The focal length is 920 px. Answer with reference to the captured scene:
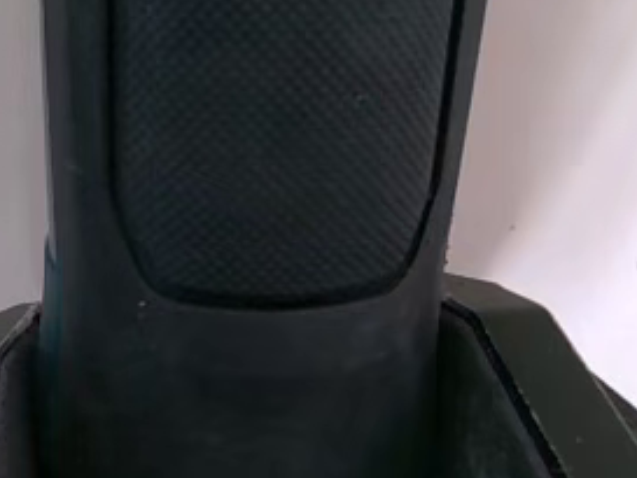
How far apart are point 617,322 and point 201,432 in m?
0.063

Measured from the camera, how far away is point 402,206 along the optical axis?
0.233 ft

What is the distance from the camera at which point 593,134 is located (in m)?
0.106

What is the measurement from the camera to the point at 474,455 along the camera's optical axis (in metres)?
0.078

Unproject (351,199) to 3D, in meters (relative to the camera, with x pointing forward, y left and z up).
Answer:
(0.068, -0.002, 0.003)

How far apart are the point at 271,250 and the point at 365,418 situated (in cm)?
1.8

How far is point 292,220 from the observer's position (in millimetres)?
67

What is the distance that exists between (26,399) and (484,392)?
0.039 meters

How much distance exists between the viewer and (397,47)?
6.7cm

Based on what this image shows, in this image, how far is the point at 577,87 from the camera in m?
0.103

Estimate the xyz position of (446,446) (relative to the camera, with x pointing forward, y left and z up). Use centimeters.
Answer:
(8.5, -1.1, -1.9)

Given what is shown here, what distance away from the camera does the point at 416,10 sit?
0.067 meters

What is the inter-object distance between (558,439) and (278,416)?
2.0 cm

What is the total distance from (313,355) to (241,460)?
0.011m

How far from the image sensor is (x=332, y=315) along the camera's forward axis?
0.071 m

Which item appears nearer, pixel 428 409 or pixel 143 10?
pixel 143 10

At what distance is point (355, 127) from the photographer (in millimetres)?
67

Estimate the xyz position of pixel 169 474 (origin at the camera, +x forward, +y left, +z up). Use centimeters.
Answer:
(7.4, 1.2, -1.9)
